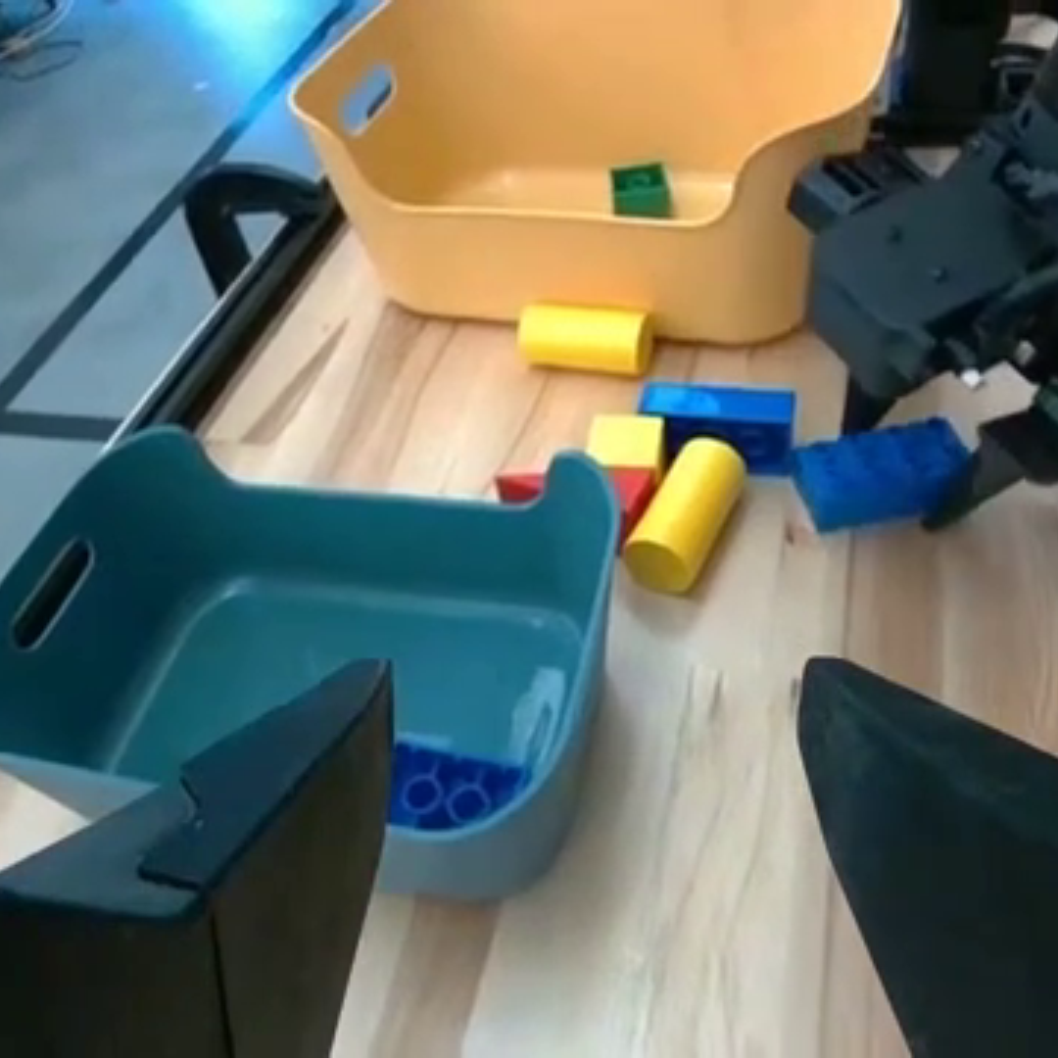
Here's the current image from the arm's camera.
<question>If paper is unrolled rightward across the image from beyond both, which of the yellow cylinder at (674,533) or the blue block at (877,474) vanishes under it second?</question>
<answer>The blue block</answer>
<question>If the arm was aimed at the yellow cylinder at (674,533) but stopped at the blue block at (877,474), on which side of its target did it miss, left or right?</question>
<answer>Right</answer>
